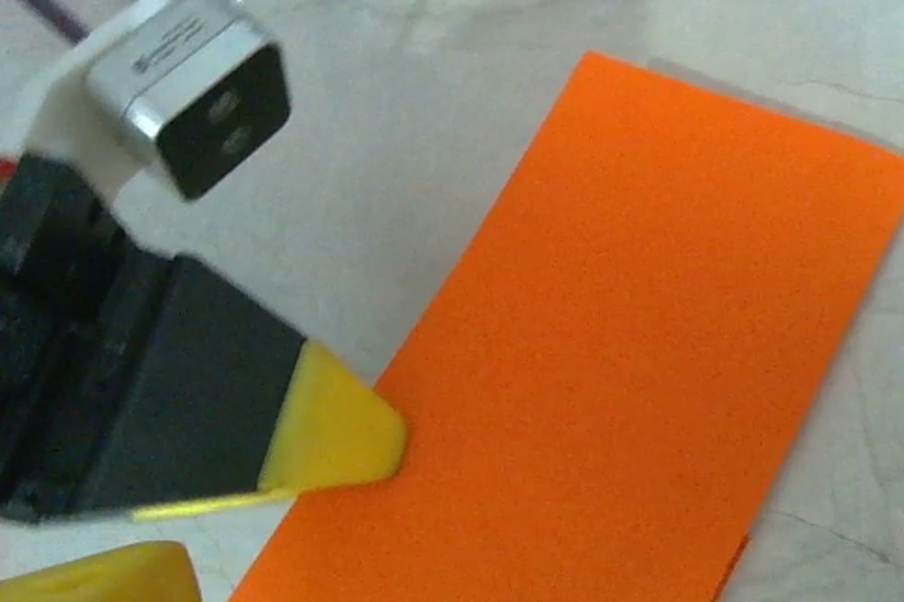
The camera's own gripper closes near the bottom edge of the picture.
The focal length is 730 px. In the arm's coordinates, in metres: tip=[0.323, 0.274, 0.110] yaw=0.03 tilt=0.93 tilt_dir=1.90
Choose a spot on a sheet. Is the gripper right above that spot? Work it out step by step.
Sheet: pixel (593, 489)
Going straight down, the gripper lands at: (707, 599)
Gap right in the picture ≈ -0.026 m
Gap up in the picture ≈ 0.028 m
Picture right, in the arm's axes = (cos(yaw), sin(yaw)) = (cos(0.03), sin(0.03)) = (1.000, 0.030)
Picture up, in the arm's axes = (-sin(yaw), cos(yaw)) = (-0.030, 1.000)
Move = gap right * picture right + gap up * picture up = -0.026 * (1.000, 0.030) + 0.028 * (-0.030, 1.000) = (-0.027, 0.027) m
New position = tip + move = (0.323, 0.274) + (-0.027, 0.027) = (0.296, 0.301) m
Distance to move = sqrt((-0.027)^2 + 0.027^2) = 0.038 m
Lined up (within 0.02 m)? 0.038 >= 0.02, so no
